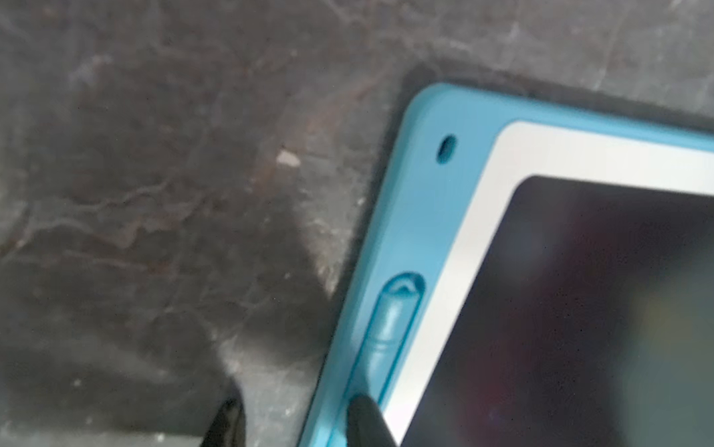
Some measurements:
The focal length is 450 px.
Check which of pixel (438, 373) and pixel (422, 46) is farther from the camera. Pixel (438, 373).
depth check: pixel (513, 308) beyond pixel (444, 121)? Yes.
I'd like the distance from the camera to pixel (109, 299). 72 mm.
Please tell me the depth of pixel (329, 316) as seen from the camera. 93 mm.
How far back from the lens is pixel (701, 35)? 92 mm.
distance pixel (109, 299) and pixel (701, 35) 116 mm.
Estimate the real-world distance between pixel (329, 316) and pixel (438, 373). 30 mm.
